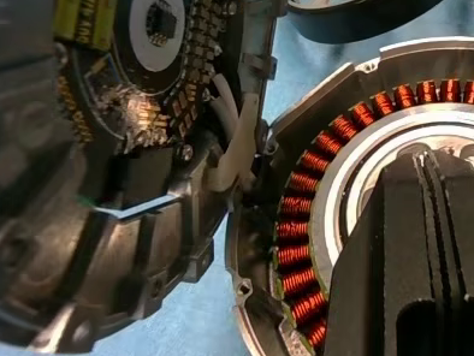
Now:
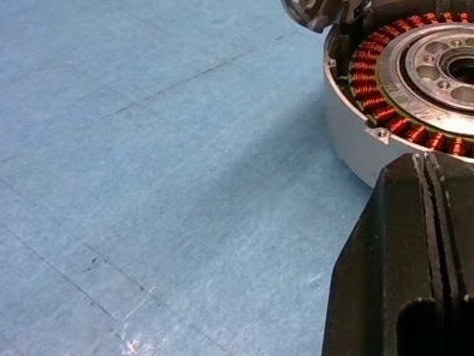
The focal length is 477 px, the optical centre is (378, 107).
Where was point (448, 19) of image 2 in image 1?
[384, 109]
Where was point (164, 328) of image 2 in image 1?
out of view
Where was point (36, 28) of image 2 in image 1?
out of view
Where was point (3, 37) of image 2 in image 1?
out of view
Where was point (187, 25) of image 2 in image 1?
hidden
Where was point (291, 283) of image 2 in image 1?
out of view
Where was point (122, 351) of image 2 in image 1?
out of view
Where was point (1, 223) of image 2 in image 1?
out of view
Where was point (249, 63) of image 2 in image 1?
hidden
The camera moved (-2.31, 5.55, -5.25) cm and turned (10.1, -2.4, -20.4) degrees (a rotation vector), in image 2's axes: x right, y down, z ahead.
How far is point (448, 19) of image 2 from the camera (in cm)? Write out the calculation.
In image 1: (384, 109)
Lens distortion: small
With the camera's turn undone = (384, 109) rotated by (-10.1, 2.4, 20.4) degrees = (388, 198)
Shift in y = 198 - 19 = 179 px
Pixels from centre = 198 - 107 = 91 px
Depth = (focal length × move down - pixels from centre × move ahead) / shift = (477 × 5.55 - 91 × (-5.25)) / 179 = (2647.35 - (-477.75)) / 179 = 3125.1 / 179 = 17.5 cm
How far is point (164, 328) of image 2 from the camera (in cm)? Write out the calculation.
In image 1: out of view, so can't triangulate
Depth ≈ 11.3 cm
